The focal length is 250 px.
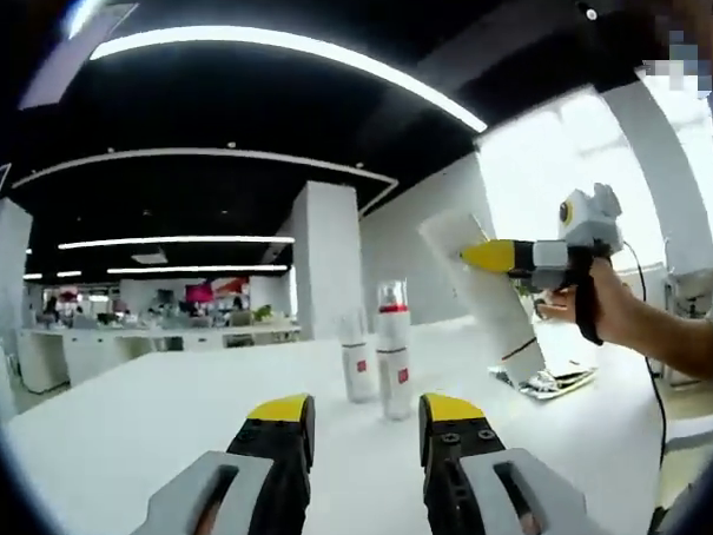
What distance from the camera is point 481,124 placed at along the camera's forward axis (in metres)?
2.002

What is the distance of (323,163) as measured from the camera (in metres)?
2.825

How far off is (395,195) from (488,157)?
1.573 metres

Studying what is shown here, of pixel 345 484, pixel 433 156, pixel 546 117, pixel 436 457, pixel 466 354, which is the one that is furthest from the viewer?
pixel 433 156

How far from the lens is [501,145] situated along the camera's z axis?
2.196 metres

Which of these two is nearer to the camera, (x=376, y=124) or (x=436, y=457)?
(x=436, y=457)

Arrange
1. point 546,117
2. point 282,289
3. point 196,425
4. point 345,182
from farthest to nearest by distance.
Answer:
point 282,289, point 345,182, point 546,117, point 196,425

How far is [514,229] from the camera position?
2152 millimetres

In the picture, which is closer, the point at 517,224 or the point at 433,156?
the point at 517,224

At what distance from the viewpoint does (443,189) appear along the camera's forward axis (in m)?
2.887

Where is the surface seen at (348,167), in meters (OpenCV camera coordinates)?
(-0.106, -1.247, 2.957)

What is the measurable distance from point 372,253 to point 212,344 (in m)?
2.791

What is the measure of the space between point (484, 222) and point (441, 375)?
247.0 centimetres

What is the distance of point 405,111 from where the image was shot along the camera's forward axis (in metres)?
2.243

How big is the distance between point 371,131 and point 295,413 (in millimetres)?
2932

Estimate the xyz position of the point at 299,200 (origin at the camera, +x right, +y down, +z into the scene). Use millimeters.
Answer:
(-784, -929, 3334)

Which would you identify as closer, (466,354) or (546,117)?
(466,354)

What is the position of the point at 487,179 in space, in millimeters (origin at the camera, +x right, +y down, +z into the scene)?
(1454, -1004, 2407)

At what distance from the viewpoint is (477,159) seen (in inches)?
96.75

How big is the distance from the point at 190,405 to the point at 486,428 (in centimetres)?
38.7

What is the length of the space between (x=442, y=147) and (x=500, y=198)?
1017 millimetres

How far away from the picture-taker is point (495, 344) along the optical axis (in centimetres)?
19.8

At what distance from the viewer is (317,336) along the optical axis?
2.829 metres
